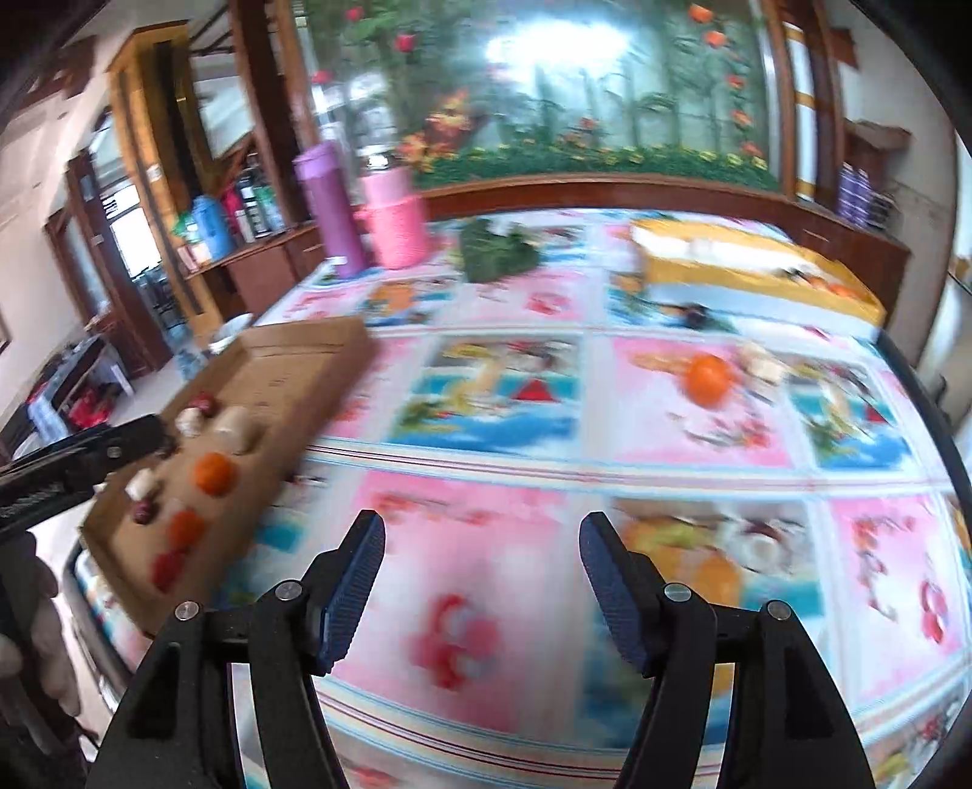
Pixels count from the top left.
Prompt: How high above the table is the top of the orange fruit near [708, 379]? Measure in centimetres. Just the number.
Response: 3.1

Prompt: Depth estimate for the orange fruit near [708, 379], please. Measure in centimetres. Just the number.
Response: 20.0

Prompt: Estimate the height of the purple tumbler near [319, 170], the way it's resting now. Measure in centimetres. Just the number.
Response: 20.0

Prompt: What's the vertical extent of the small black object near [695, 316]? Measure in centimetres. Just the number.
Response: 1.8

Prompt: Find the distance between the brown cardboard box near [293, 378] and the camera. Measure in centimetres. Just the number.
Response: 32.4

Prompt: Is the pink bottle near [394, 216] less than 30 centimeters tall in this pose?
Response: Yes.

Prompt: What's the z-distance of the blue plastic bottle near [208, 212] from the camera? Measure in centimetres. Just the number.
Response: 120.9

